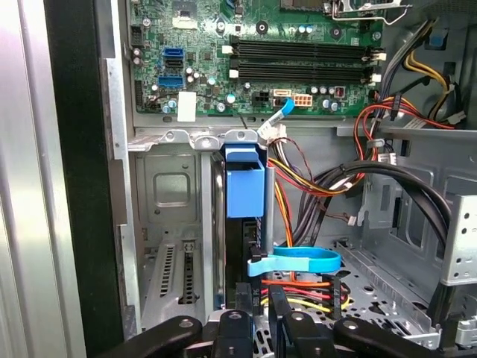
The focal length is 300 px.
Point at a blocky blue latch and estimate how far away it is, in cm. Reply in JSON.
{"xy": [244, 167], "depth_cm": 16.1}
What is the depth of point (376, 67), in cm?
28.5
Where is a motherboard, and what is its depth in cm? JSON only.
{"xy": [247, 55], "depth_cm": 27.6}
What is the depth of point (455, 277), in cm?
19.1
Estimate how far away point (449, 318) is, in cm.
18.8
